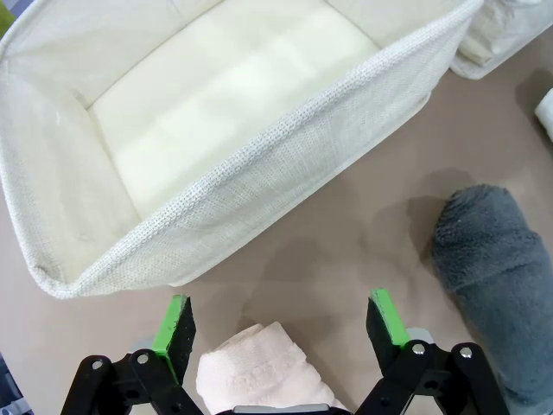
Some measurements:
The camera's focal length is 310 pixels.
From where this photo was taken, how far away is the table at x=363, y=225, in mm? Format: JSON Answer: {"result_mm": 237}
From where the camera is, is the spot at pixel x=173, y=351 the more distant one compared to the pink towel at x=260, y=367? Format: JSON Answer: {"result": false}
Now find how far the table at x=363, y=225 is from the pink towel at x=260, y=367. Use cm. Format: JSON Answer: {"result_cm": 13.1}
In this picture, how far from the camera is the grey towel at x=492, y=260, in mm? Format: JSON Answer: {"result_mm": 159}
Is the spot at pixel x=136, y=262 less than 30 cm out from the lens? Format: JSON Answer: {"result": true}
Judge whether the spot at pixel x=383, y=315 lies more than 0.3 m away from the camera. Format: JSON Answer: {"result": false}
